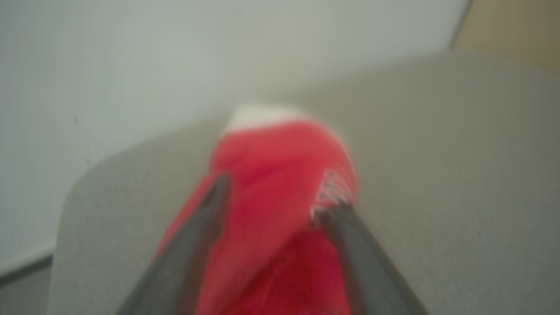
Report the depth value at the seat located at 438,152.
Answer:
about 22.9 cm
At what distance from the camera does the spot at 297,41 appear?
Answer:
about 46.4 cm
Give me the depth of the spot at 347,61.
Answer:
about 55.3 cm
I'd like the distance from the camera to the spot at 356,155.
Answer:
about 23.3 cm
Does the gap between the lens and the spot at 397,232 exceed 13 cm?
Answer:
yes
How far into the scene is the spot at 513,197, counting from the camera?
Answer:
about 18.4 cm
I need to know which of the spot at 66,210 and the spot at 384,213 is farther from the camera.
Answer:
the spot at 66,210
